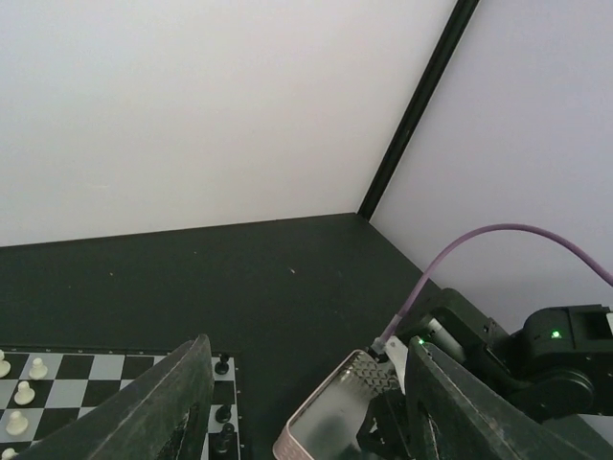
The in-plane displacement between the gripper axis and the small black-and-silver checked board at (83, 378) amounts to 25 cm left and 24 cm down.
